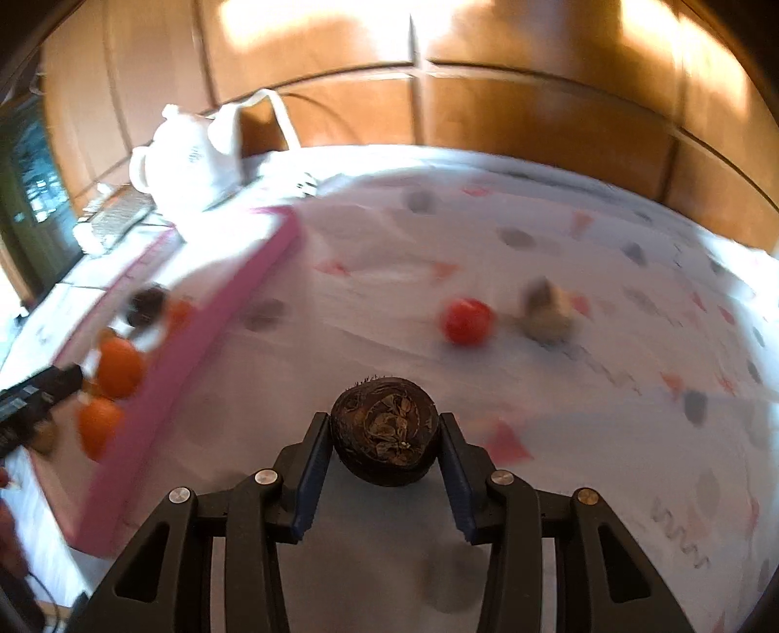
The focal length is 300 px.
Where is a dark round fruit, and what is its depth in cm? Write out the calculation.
Location: (385, 431)
Endpoints: (332, 439), (439, 424)
Apparent size = sqrt((439 - 332)^2 + (439 - 424)^2) = 108 px
Real size ≈ 3.9 cm
Depth = focal length * real size / apparent size = 300 * 3.9 / 108 = 10.8 cm
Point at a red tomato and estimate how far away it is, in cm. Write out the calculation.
Location: (466, 315)
Endpoints: (465, 347), (469, 298)
Apparent size = sqrt((469 - 465)^2 + (347 - 298)^2) = 49 px
Real size ≈ 2.7 cm
Depth = focal length * real size / apparent size = 300 * 2.7 / 49 = 16.5 cm
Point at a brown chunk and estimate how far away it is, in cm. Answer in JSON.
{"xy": [546, 307], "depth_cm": 14.9}
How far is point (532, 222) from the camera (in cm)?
24.1
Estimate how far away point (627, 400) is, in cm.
12.9
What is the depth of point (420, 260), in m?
0.221
